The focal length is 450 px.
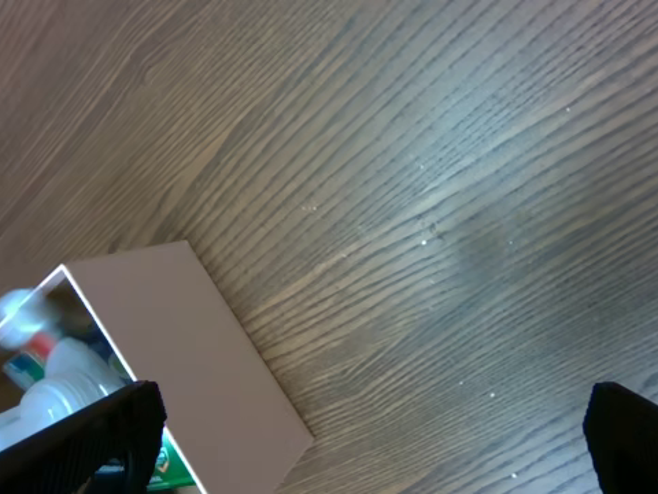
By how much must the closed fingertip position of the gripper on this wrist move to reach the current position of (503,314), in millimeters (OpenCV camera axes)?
(103, 9, 180)

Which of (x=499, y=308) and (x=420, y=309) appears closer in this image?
(x=499, y=308)

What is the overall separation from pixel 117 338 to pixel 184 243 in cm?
11.1

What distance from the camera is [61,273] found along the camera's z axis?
28.2 centimetres

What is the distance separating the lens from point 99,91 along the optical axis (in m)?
0.39

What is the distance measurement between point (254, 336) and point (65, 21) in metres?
0.31

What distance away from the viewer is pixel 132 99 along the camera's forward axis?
37.1cm

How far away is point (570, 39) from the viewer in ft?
0.78

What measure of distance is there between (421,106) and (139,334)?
0.727 ft

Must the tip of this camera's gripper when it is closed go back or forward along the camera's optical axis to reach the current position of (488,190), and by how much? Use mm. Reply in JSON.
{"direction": "forward", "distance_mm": 174}

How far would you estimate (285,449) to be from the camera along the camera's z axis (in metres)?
0.31

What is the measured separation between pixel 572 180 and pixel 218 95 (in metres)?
0.25

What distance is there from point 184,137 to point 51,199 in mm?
161

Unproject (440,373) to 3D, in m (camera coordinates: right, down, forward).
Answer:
(0.076, 0.086, 0.297)

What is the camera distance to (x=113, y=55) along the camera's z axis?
0.37 m

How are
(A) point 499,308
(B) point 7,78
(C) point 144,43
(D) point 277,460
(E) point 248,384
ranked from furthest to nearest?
(B) point 7,78 → (C) point 144,43 → (E) point 248,384 → (D) point 277,460 → (A) point 499,308

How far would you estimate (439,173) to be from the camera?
27.9cm

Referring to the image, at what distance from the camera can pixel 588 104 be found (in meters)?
0.24

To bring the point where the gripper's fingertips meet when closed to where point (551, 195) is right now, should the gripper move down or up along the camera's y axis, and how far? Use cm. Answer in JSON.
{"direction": "up", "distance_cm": 6.5}

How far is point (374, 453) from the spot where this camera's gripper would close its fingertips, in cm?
26.1

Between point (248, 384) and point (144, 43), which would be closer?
point (248, 384)

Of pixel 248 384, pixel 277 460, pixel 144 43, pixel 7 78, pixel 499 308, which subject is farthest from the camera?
pixel 7 78

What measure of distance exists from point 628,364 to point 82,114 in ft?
1.48

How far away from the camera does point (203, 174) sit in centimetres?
35.3

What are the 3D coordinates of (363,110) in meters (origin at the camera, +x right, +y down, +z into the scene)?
(0.024, -0.091, 0.294)

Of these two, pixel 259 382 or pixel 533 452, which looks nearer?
pixel 533 452

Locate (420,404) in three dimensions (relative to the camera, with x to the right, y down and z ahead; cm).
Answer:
(6.4, 11.0, 30.6)
